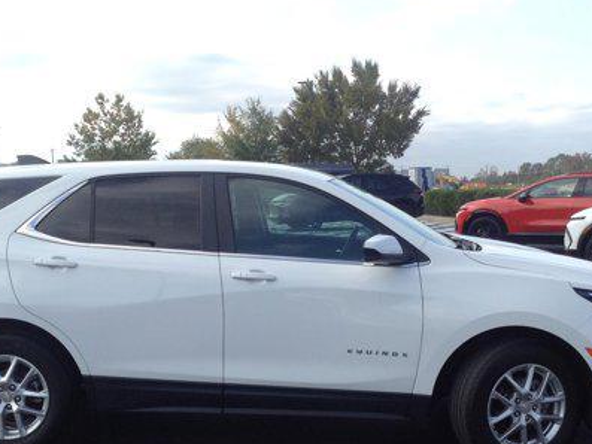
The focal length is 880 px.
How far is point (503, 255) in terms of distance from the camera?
5039 mm

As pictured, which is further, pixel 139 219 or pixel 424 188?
pixel 424 188

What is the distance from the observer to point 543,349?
481cm

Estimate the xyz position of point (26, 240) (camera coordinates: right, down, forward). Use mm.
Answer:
(-1570, 109, 5135)

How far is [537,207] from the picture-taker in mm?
17095

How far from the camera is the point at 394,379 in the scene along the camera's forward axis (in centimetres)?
481

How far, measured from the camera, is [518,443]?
15.8 ft

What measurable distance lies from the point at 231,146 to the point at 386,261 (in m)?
48.5

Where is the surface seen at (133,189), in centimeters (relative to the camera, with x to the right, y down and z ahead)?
(-97, -19, 526)

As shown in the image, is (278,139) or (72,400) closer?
(72,400)

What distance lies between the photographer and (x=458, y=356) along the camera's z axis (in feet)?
16.0

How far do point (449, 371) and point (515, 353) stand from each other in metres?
0.38

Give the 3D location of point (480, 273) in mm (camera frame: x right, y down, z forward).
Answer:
(1012, 282, 4845)

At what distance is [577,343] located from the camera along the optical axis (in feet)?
15.7

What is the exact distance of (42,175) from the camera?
5.36 meters

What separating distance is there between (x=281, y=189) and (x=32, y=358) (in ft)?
5.63

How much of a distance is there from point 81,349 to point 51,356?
0.57 feet

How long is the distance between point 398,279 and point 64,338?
1912mm

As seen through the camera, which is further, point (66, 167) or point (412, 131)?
point (412, 131)

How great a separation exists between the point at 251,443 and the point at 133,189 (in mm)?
1705

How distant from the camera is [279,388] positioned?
4.86 metres
